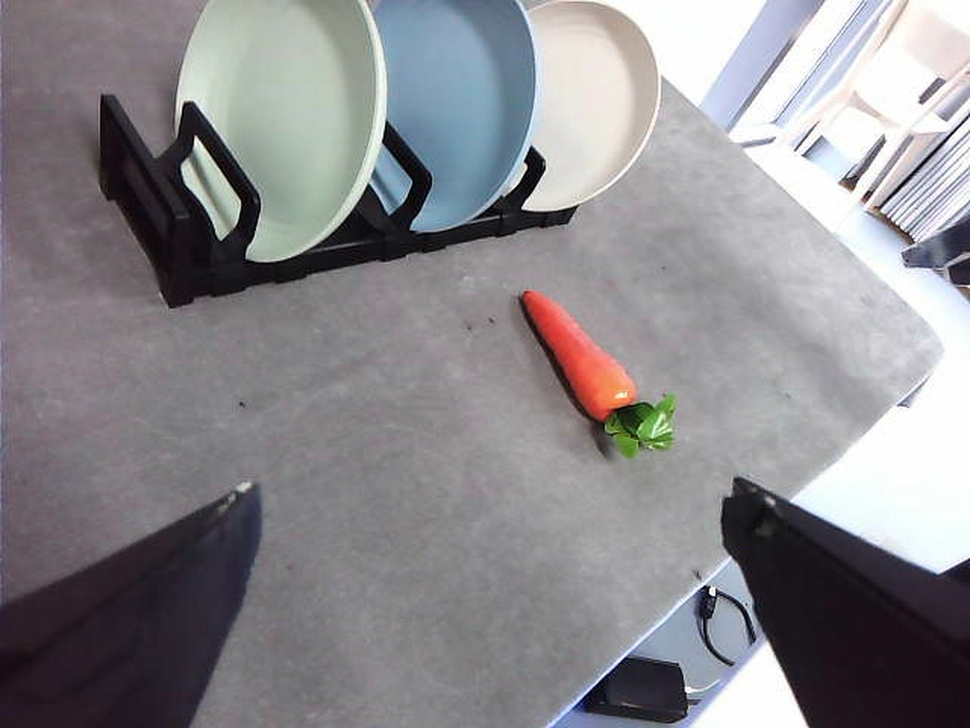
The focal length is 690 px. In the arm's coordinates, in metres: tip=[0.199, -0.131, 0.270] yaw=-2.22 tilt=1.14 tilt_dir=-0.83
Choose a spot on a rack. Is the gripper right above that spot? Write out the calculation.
Rack: pixel (167, 228)
Going straight down, the gripper lands: below the picture
Error right in the picture ≈ -0.138 m
Error up in the picture ≈ 0.278 m
Picture right, in the arm's axes = (cos(yaw), sin(yaw)) = (cos(-2.22), sin(-2.22)) = (-0.605, -0.797)
Picture up, in the arm's axes = (-sin(yaw), cos(yaw)) = (0.797, -0.605)
Move = error right × picture right + error up × picture up = -0.138 × (-0.605, -0.797) + 0.278 × (0.797, -0.605) = (0.305, -0.058) m
New position = tip + move = (0.199, -0.131) + (0.305, -0.058) = (0.504, -0.189) m
Distance to move = √(0.305² + (-0.058)²) = 0.310 m
Lined up (within 0.02 m)? 0.310 ≥ 0.02, so no
